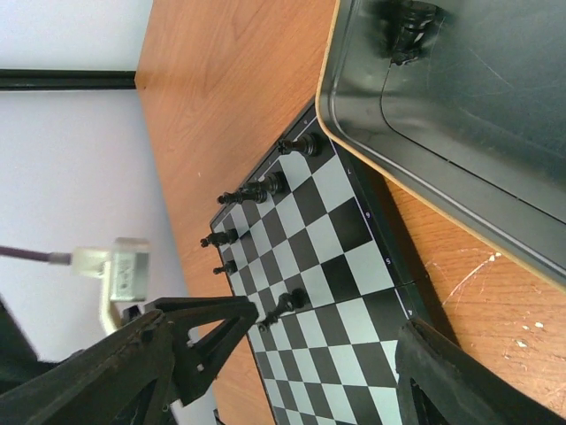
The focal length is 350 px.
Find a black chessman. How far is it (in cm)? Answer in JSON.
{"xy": [307, 143], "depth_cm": 25.0}
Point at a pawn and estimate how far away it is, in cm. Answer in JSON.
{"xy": [240, 195], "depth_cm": 31.1}
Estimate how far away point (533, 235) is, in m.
0.133
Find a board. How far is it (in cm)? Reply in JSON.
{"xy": [329, 236], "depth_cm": 26.0}
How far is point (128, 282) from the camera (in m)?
0.243
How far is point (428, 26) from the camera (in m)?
0.178
